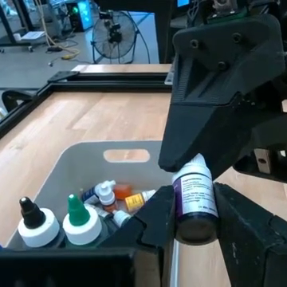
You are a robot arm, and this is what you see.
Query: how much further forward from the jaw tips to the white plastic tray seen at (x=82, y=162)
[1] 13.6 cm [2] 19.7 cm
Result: [2] 19.7 cm
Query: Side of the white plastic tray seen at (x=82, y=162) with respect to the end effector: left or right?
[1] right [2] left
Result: [2] left
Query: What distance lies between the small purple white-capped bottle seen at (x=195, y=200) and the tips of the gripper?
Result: 1.3 cm
